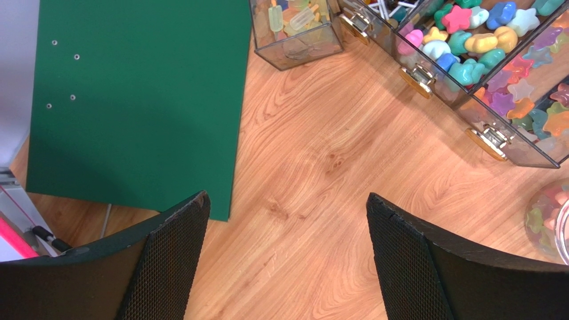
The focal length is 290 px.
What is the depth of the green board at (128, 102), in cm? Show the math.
Physical size ≈ 28.0 cm
Endpoints: (32, 95), (241, 111)
Apparent size = sqrt((241 - 32)^2 + (111 - 95)^2) = 210 px
Distance from the camera = focal length * physical size / apparent size = 290 * 28.0 / 210 = 38.7 cm
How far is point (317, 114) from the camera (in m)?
0.33
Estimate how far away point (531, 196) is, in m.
0.26
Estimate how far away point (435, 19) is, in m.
0.27
